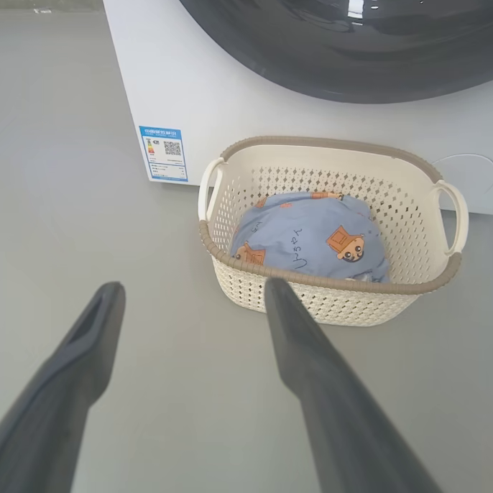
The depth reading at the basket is 39 centimetres.
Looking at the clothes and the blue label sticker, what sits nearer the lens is the clothes.
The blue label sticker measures 6 centimetres across.
